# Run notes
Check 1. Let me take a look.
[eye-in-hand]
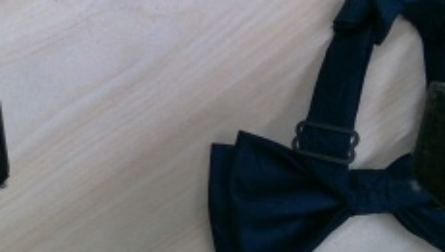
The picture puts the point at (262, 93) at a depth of 177 mm.
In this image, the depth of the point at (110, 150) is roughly 170 mm.
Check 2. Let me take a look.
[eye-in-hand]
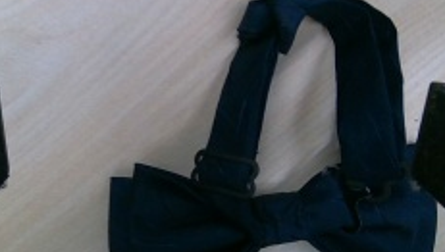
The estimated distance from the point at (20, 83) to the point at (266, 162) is 98 mm.
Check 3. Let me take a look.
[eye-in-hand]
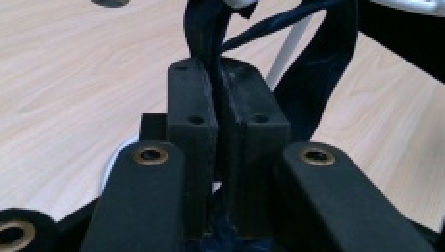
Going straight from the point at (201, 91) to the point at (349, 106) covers 376 mm.
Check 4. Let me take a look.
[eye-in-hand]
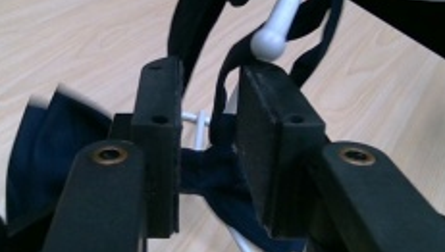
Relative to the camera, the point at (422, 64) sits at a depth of 505 mm.
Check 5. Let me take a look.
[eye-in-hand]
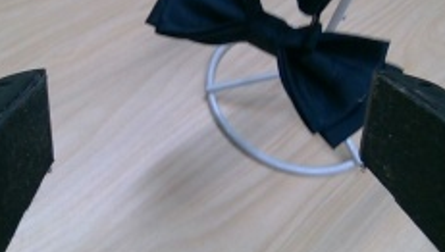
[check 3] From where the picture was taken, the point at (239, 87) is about 97 mm away.
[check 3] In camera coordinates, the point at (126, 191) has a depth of 66 mm.
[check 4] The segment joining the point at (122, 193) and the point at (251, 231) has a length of 214 mm.
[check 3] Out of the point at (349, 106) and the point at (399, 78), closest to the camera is the point at (349, 106).
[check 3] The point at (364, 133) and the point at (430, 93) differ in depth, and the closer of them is the point at (364, 133).
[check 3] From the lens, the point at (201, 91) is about 95 mm away.
